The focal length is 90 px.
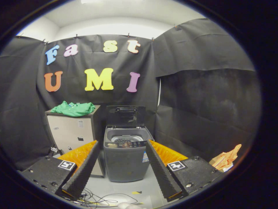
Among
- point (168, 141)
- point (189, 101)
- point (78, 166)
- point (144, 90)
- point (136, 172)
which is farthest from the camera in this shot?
point (144, 90)

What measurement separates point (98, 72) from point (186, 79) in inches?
39.52

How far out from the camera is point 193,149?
0.683m

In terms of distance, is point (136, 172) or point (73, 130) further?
point (136, 172)

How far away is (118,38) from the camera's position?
3.238ft

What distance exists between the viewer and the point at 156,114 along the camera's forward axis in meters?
1.260

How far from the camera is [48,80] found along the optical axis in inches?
29.39

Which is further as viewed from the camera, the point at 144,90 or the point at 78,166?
the point at 144,90

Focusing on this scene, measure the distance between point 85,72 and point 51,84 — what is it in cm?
53.7

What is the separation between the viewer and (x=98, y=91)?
1.054m

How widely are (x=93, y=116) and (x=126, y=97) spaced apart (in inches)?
29.06

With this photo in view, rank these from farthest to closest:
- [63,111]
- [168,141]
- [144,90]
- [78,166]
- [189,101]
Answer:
1. [144,90]
2. [168,141]
3. [189,101]
4. [63,111]
5. [78,166]

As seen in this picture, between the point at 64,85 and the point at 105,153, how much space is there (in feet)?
3.392

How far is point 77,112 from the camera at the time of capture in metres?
0.441

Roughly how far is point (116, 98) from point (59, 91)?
78.6cm

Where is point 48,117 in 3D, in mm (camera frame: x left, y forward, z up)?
(603, 403, -102)

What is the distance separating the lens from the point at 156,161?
0.309ft

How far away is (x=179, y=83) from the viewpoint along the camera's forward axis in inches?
35.57

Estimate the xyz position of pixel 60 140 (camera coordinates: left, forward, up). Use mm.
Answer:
(590, 465, -328)

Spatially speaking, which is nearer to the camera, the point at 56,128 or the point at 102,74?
the point at 56,128

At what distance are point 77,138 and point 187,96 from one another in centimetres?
100.8

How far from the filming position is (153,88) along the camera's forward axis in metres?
1.227

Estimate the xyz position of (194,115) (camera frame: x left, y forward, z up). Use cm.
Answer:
(-52.4, 74.6, -11.6)
